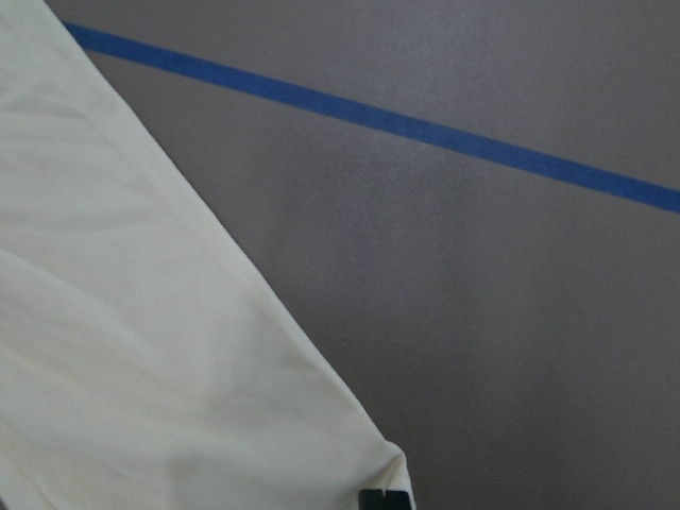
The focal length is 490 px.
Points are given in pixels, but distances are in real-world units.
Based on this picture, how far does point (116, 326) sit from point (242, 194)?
6.7 cm

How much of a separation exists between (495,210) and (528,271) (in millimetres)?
27

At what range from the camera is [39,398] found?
0.546 feet

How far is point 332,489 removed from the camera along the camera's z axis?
0.536ft

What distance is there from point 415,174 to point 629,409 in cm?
11.8

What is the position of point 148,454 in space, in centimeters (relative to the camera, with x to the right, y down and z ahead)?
(-6.4, 6.7, 16.4)

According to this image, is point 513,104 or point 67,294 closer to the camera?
point 67,294

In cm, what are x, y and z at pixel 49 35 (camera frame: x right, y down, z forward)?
(-12.5, -9.3, 21.0)

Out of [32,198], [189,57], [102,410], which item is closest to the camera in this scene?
[102,410]

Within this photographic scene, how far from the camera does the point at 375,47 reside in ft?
0.71

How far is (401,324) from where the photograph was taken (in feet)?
0.60

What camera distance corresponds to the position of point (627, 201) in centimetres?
20.2

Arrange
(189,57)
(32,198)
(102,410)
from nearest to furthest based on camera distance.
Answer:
(102,410) → (32,198) → (189,57)

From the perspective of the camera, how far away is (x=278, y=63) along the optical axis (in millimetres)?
212

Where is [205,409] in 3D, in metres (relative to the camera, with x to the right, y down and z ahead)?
(-0.047, 0.054, 0.169)

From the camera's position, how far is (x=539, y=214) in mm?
198

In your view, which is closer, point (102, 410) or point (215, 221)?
point (102, 410)

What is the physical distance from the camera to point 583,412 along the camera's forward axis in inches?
6.95

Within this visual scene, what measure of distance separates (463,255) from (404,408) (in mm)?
62

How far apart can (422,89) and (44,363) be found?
181 millimetres

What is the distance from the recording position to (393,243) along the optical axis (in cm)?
19.1

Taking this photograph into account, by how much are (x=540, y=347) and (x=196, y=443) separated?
12.7 centimetres

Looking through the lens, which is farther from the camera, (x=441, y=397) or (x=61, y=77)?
(x=61, y=77)
